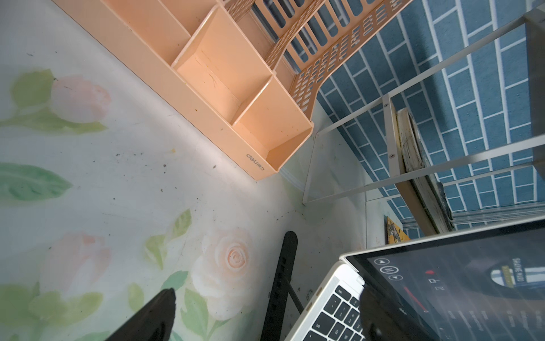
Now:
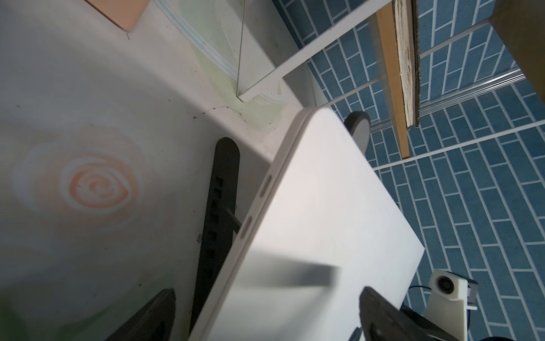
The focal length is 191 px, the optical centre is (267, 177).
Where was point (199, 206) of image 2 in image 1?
[271, 275]
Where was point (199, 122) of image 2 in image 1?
[279, 223]
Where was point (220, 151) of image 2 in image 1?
[286, 240]
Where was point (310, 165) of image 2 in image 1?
[331, 280]
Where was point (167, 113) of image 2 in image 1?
[265, 218]
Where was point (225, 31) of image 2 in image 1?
[300, 162]
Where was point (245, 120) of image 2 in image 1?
[304, 218]
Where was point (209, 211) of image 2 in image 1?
[276, 280]
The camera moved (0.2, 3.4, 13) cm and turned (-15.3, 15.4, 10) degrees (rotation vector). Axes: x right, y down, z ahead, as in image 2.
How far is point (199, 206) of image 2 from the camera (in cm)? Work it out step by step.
Match in image 1: (271, 275)
Lens distortion: small, but non-square pixels can throw off triangulation
Depth by eye ≈ 15.2 cm
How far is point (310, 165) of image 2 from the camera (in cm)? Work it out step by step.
Match in image 1: (331, 280)
Lens distortion: small, but non-square pixels can throw off triangulation
Depth by eye ≈ 7.2 cm
